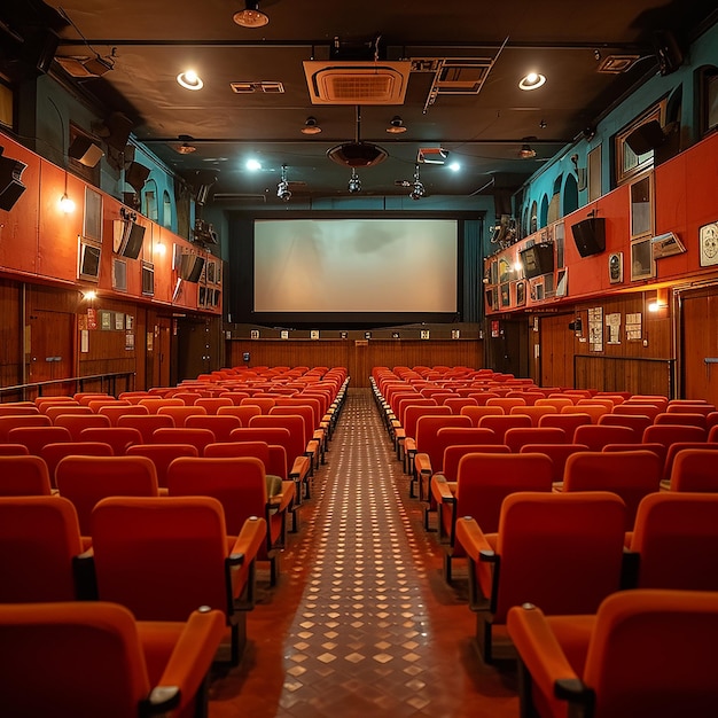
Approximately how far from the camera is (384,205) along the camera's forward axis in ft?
61.9

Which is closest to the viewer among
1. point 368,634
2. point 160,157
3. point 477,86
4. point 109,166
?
point 368,634

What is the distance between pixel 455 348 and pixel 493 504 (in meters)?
15.8

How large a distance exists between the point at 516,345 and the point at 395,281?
4.36 meters

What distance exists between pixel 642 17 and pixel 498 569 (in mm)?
8405

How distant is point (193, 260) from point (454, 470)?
1219 centimetres

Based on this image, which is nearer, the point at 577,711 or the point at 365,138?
the point at 577,711

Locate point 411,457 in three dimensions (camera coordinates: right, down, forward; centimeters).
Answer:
(52, 98, 583)

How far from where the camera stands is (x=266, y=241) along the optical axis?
18625mm

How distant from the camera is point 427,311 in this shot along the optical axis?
732 inches

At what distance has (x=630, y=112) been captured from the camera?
1019cm

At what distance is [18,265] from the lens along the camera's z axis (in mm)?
7613

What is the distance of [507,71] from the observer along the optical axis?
9453mm

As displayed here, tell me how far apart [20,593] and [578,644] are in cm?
199

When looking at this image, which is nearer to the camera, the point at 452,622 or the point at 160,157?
the point at 452,622

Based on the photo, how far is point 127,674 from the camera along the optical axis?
1261 millimetres

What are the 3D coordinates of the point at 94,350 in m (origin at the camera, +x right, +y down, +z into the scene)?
(-5.11, -0.17, 11.23)

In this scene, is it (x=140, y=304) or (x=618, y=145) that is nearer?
(x=618, y=145)

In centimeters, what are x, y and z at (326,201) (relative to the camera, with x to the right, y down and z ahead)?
(-106, -511, 1881)

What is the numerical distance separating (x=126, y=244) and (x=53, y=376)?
110 inches

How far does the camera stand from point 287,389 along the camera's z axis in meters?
9.29

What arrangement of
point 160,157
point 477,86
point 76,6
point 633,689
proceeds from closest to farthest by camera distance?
point 633,689 → point 76,6 → point 477,86 → point 160,157

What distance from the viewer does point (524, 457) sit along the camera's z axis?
122 inches
